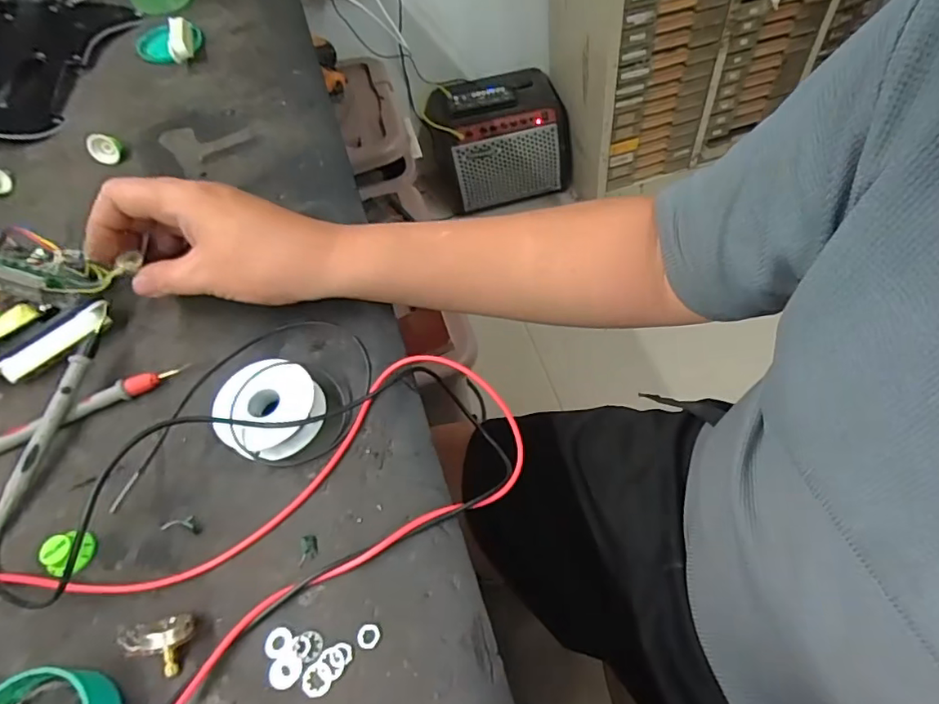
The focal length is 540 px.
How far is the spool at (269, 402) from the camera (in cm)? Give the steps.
Opposite edges: (211, 409), (326, 409)
Actual span ≈ 7.4 cm
Apparent span = 326 − 211 = 115 px
Depth = focal length × actual span / apparent span = 540 × 7.4 / 115 = 34.7 cm
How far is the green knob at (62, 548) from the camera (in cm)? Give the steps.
Opposite edges: (37, 552), (96, 552)
Actual span ≈ 3.4 cm
Apparent span = 96 − 37 = 59 px
Depth = focal length × actual span / apparent span = 540 × 3.4 / 59 = 31.1 cm
